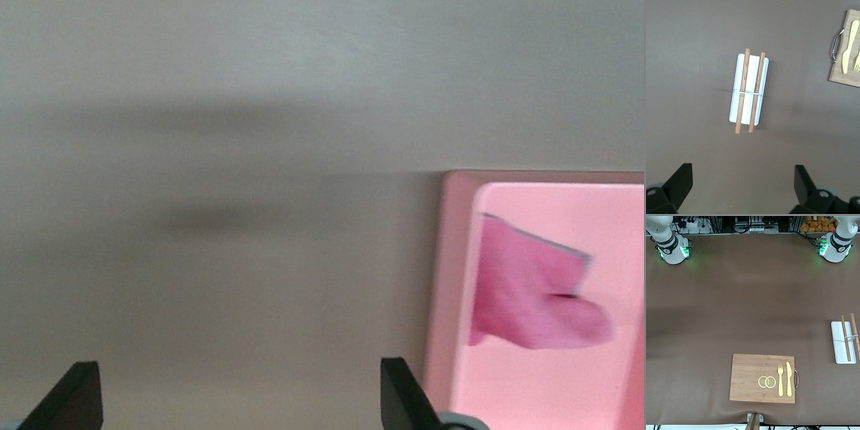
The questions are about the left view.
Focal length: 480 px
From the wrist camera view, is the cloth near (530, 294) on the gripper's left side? no
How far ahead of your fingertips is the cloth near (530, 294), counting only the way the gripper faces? 31.6 cm.
